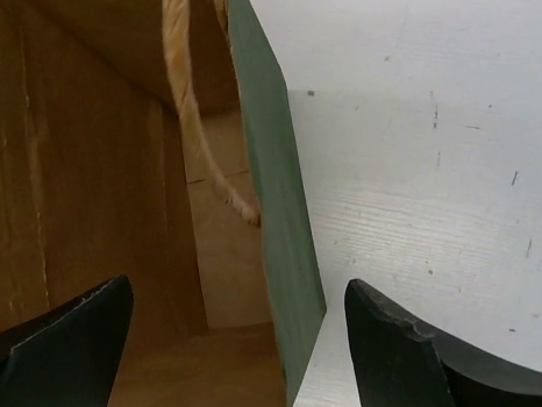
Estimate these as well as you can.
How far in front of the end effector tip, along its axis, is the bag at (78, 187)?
10.5 centimeters forward.
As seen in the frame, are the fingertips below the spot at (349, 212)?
Yes.
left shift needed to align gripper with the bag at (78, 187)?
yes
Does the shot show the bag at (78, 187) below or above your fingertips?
Above.
